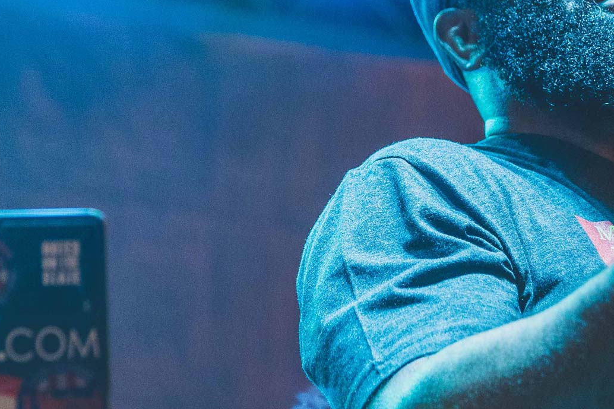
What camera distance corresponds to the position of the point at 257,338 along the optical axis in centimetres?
411

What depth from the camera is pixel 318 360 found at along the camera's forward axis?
1433mm

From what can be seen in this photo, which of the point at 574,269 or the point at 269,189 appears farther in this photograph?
the point at 269,189

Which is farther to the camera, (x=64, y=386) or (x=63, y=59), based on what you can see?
(x=63, y=59)

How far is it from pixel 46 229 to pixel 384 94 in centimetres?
354

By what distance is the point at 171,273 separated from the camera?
4078 millimetres

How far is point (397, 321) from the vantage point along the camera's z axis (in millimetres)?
1333

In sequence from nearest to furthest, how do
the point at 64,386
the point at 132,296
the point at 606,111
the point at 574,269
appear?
1. the point at 64,386
2. the point at 574,269
3. the point at 606,111
4. the point at 132,296

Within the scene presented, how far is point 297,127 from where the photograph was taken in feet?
14.2

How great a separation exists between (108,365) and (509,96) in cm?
105

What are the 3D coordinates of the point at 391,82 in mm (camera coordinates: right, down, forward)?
(255, -369, 4511)

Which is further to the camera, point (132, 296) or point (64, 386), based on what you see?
point (132, 296)

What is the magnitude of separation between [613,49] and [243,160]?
8.30 ft

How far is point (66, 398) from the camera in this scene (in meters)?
0.97

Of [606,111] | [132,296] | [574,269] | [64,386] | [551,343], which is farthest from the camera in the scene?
[132,296]

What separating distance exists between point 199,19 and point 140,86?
0.28m

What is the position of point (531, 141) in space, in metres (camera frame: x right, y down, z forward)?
(0.27, -0.08, 1.81)

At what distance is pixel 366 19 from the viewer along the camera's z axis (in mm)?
4502

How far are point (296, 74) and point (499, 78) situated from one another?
2.47 m

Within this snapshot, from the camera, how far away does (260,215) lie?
4216 mm

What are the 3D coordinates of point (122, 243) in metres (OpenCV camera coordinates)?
(-0.49, 0.10, 4.04)

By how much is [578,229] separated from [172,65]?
2.75 m

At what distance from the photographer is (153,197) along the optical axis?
4.10 meters
